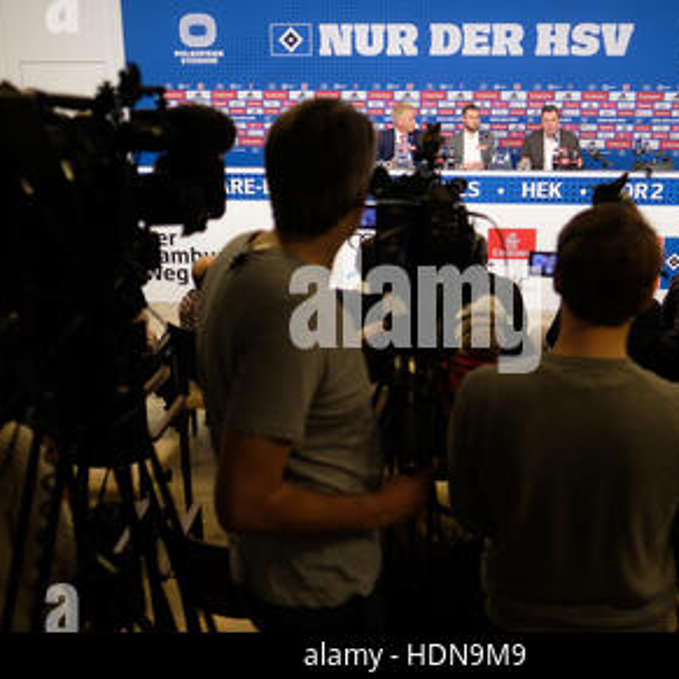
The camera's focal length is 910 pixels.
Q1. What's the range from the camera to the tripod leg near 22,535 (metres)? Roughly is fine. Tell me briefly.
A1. 1.7 m or so.

